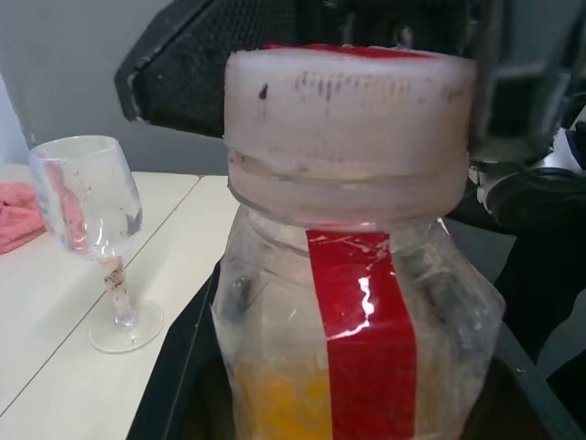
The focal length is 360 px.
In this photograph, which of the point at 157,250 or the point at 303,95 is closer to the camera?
the point at 303,95

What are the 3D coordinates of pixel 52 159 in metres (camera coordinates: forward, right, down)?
(0.223, -0.150, -0.039)

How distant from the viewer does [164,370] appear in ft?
0.193

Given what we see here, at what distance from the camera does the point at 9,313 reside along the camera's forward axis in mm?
345

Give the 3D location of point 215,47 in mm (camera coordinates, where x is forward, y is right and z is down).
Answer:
(61, -13, -30)

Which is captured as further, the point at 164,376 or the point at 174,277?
the point at 174,277

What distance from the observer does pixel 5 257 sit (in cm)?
42.8

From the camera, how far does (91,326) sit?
33.1 centimetres

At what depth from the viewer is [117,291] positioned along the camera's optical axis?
304mm

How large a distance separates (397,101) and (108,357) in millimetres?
330

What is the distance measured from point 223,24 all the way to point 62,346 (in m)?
0.346

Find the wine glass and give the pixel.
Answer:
(96, 230)

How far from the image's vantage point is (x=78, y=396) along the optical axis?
27.3 centimetres

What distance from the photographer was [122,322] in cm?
32.7

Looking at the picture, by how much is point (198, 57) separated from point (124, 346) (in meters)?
0.313

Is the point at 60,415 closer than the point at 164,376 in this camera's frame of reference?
No

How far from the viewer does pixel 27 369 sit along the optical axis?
29.2 cm

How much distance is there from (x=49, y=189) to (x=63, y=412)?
16.4 cm
